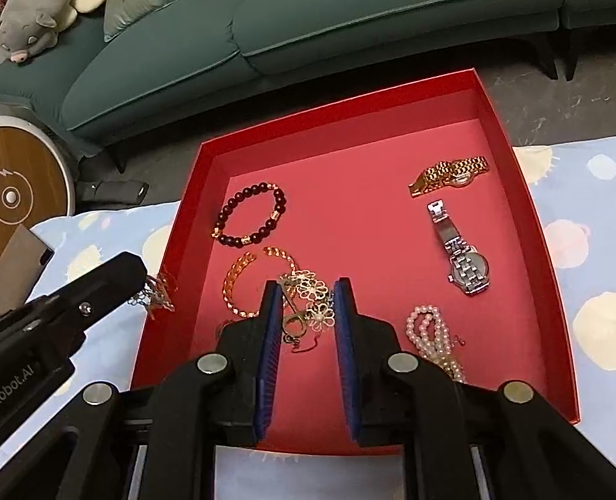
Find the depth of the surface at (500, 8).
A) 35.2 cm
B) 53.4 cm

B)

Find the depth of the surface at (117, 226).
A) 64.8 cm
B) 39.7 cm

B)

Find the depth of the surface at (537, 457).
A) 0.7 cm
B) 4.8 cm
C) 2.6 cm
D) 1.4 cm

B)

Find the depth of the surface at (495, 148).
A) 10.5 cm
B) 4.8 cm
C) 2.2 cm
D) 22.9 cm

D)

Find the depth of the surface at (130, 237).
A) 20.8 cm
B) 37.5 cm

B)

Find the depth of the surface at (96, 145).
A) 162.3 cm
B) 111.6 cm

B)

